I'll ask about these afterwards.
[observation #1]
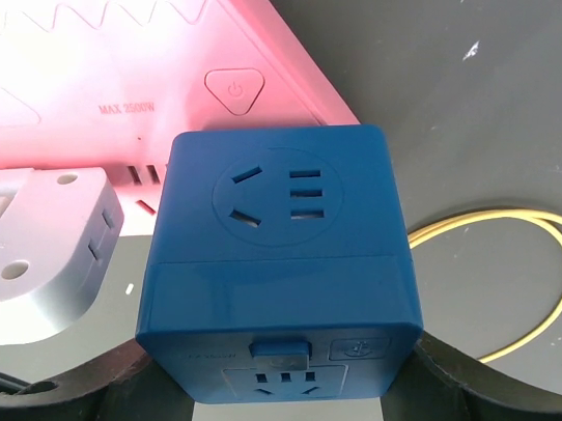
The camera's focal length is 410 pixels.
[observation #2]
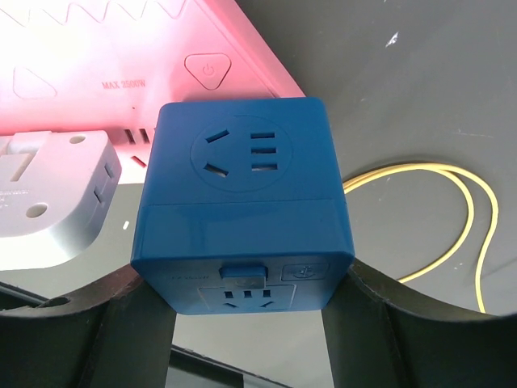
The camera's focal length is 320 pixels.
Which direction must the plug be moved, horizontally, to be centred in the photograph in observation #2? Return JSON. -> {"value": "right"}
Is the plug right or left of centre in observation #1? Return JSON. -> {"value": "left"}
